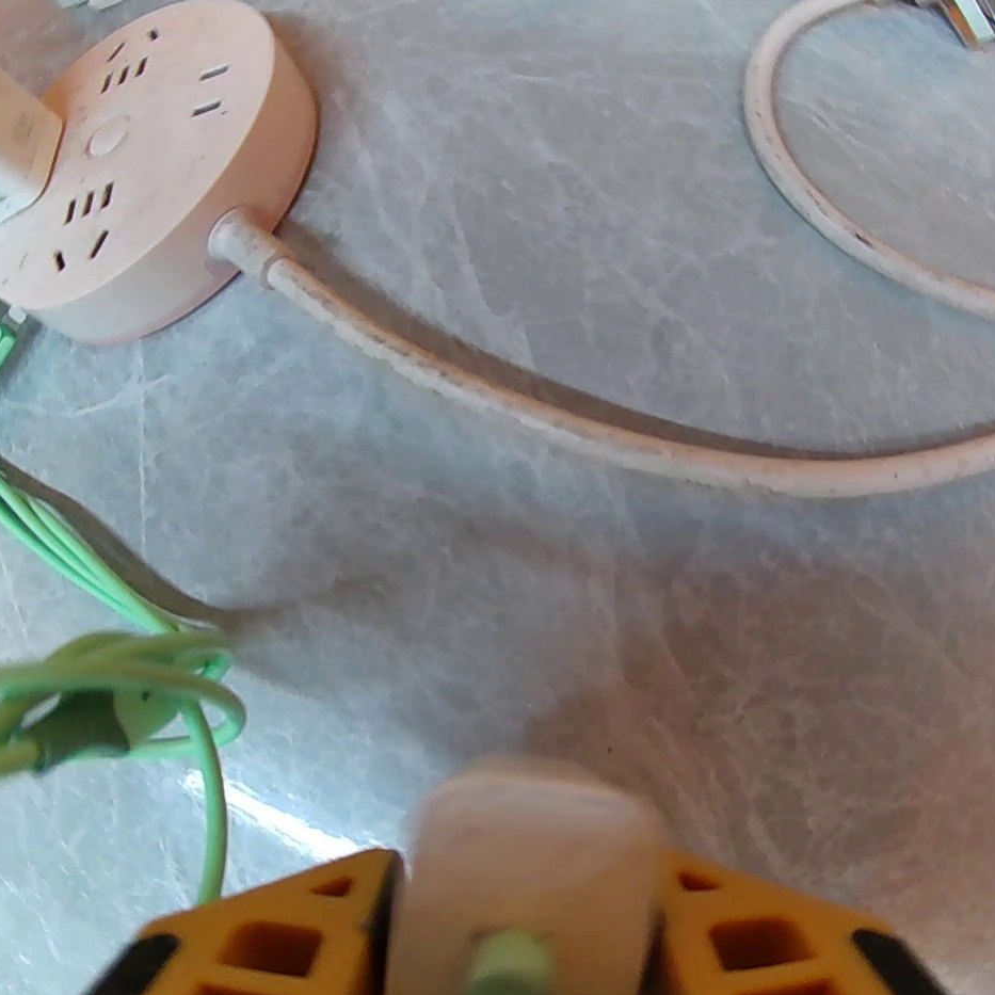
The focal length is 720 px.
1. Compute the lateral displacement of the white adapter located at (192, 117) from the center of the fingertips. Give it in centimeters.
left: 7.2
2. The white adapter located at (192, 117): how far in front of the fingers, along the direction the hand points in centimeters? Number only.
10.8
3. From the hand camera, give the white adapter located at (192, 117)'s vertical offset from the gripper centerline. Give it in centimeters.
up: 10.0
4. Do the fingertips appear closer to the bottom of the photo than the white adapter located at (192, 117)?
yes
